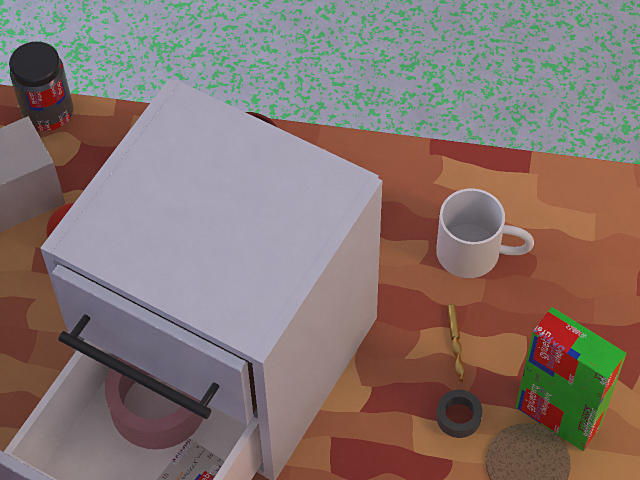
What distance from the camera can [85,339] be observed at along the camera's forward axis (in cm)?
168.4

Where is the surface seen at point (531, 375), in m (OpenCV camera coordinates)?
(0.222, 0.142, 1.679)

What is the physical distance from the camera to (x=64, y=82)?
1905mm

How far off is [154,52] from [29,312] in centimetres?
135.8

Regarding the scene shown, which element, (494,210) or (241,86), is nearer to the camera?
(494,210)

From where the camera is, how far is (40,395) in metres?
1.778

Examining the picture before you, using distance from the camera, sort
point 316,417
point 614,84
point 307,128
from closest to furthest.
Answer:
point 316,417
point 307,128
point 614,84

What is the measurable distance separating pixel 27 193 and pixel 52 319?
150 mm

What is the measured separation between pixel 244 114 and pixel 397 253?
33.5cm

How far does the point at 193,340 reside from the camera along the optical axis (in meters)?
1.499

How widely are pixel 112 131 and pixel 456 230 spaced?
43.8cm

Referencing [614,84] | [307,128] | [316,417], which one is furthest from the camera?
[614,84]

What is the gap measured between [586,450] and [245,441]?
0.383 metres

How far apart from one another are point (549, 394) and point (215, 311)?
1.308ft

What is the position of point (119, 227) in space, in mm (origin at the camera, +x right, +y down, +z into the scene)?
(-193, -12, 1546)

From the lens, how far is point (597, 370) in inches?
62.28

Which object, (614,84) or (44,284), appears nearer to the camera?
(44,284)

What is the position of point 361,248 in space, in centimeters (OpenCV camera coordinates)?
(4.2, 0.9, 161.4)

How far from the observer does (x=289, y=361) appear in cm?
155.4

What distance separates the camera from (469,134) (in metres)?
3.009

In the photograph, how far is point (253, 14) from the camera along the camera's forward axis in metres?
3.157

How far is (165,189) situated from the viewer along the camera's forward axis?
156.7 centimetres

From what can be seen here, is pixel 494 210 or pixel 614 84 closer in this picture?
pixel 494 210
